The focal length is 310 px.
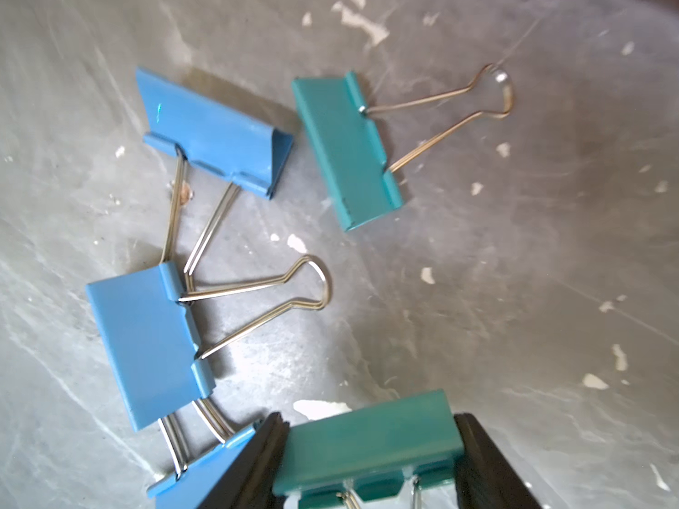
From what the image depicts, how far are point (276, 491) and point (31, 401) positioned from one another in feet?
0.42

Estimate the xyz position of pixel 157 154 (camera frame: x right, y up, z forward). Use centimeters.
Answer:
(-7.3, 3.8, 13.2)

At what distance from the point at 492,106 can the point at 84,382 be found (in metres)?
0.20

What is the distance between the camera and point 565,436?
12.1 cm

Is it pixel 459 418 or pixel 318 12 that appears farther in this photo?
pixel 318 12

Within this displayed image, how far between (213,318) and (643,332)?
17.7 centimetres

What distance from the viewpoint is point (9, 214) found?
0.457ft

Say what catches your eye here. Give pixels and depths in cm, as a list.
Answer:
- teal folding metal binder clip [369, 448]: 8.3 cm

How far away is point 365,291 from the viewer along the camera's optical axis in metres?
0.13

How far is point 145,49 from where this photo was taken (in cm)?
13.0

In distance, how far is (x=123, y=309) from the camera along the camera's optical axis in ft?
0.38

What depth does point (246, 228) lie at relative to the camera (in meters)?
0.13

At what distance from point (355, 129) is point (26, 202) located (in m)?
0.14

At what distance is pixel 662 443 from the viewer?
11.7cm

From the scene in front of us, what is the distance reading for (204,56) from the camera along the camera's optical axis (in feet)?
0.42

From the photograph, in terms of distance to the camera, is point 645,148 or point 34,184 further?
point 34,184

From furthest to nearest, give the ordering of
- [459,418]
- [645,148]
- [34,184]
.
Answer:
[34,184] > [645,148] > [459,418]

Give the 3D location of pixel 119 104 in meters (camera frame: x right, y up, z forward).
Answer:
(-0.088, 0.056, 0.133)
